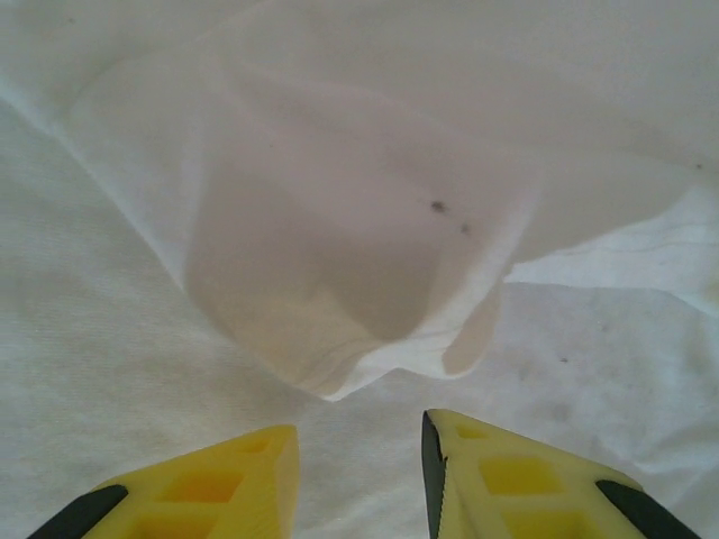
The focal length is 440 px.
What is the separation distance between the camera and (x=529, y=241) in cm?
11.8

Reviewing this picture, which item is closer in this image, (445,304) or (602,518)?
(602,518)

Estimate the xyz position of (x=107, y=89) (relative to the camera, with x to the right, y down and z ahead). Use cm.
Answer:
(-4.4, -3.2, 7.8)

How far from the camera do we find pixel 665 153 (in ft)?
0.429

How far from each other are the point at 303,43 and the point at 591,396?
134 millimetres

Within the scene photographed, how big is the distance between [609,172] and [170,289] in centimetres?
12.0

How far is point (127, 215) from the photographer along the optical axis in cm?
8.3

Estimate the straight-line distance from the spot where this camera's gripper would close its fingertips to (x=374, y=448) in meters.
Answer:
0.022

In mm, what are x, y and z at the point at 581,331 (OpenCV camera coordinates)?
(69, 19, 133)

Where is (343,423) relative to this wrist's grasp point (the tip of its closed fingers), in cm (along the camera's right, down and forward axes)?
(-0.4, 0.3, 1.4)

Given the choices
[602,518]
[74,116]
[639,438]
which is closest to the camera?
[602,518]

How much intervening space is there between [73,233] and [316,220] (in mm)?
46

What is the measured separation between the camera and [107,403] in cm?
8.8

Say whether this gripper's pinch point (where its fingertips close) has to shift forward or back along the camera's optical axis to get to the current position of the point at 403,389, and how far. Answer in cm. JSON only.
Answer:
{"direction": "forward", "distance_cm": 1.8}

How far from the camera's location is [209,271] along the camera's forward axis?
9.1 cm

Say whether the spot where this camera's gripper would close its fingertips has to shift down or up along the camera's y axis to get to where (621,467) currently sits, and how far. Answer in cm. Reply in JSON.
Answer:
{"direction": "down", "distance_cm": 3.7}

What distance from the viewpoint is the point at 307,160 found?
0.309ft

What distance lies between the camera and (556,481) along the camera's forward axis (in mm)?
65

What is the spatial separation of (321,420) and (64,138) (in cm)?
7.8

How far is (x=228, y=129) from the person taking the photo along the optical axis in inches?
3.44

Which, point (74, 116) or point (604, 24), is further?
point (604, 24)

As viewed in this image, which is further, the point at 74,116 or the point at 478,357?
the point at 478,357

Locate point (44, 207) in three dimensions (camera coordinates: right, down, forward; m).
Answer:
(-0.055, -0.011, 0.077)

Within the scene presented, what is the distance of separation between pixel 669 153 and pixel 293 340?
0.124 m

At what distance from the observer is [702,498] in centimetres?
18.5

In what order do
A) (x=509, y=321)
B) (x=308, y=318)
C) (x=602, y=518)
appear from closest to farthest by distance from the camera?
(x=602, y=518) → (x=308, y=318) → (x=509, y=321)

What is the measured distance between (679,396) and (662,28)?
128mm
